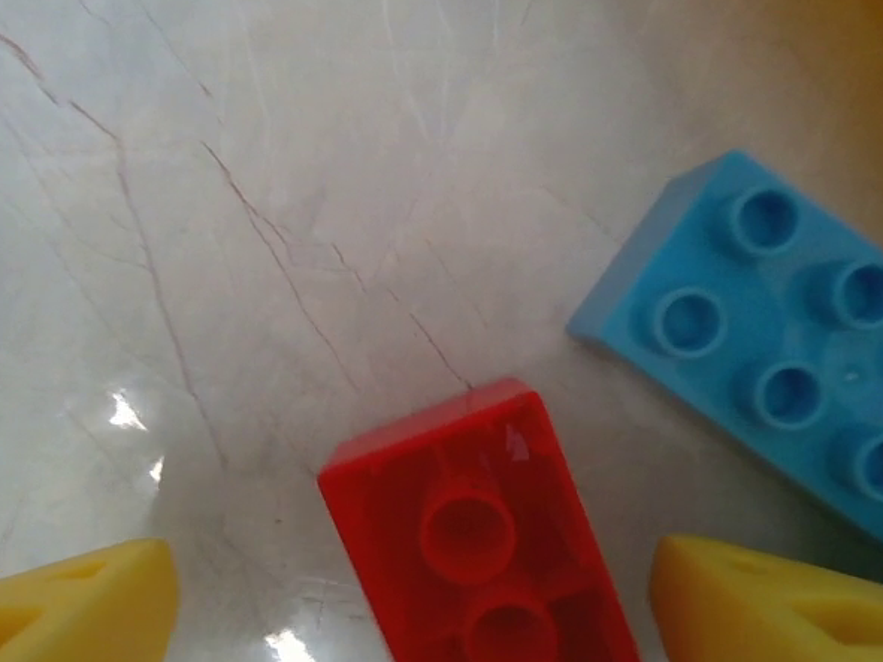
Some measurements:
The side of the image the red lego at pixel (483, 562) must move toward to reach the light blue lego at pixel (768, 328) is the right.
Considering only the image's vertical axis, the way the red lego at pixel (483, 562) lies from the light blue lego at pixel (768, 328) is down.
